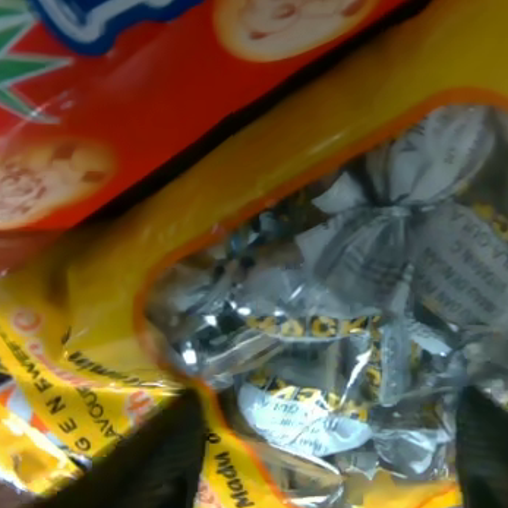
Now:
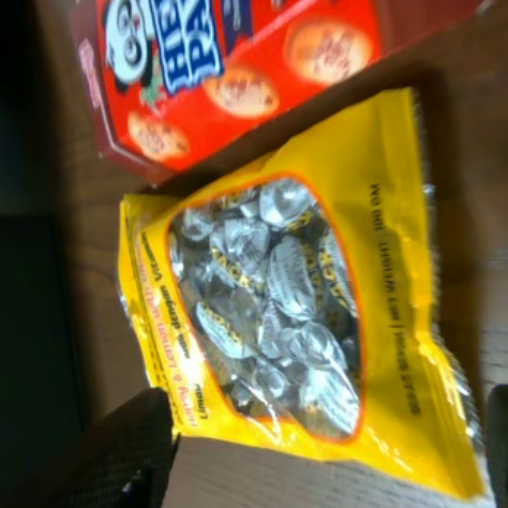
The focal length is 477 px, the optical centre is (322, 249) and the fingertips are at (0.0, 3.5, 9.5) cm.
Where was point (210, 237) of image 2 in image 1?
[240, 310]
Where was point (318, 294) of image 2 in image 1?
out of view
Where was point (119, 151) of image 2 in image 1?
out of view
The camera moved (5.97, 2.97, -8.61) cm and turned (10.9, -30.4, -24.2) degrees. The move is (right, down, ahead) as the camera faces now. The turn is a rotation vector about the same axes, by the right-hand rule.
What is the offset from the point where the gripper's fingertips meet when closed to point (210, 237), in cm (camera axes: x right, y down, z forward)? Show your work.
In image 1: (240, 310)
Lens distortion: small
Without the rotation = (240, 310) rotated by (-10.9, 30.4, 24.2) degrees = (455, 423)
Disparity in x = 455 − 210 = 245 px
Pixels from centre = 455 − 322 = 133 px
Depth = (focal length × move right − pixels from centre × move ahead) ÷ disparity = (477 × 5.97 − 133 × (-8.61)) ÷ 245 = (2847.69 − (-1145.13)) ÷ 245 = 3992.82 ÷ 245 = 16.3 cm
Right of the camera = (x − centre x) × depth ÷ focal length = (210 − 322) × 16.3 ÷ 477 = -3.8 cm
Down from the camera = (y − centre y) × depth ÷ focal length = (237 − 249) × 16.3 ÷ 477 = -0.4 cm
Offset = (right, down, depth) − fingertips = (-3.8, -0.4, 16.3) − (0.0, 3.5, 9.5) = (-3.8, -3.9, 6.8) cm
Between the fingers? no
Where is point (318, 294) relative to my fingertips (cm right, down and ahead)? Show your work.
In image 1: out of view, so can't triangulate
Estimated depth ≈ 13.3 cm
Right of the camera = (x − centre x) × depth ÷ focal length = (318 − 322) × 13.3 ÷ 477 = -0.1 cm
Down from the camera = (y − centre y) × depth ÷ focal length = (294 − 249) × 13.3 ÷ 477 = 1.3 cm
Offset = (right, down, depth) − fingertips = (-0.1, 1.3, 13.3) − (0.0, 3.5, 9.5) = (-0.1, -2.2, 3.8) cm
Between the fingers? no
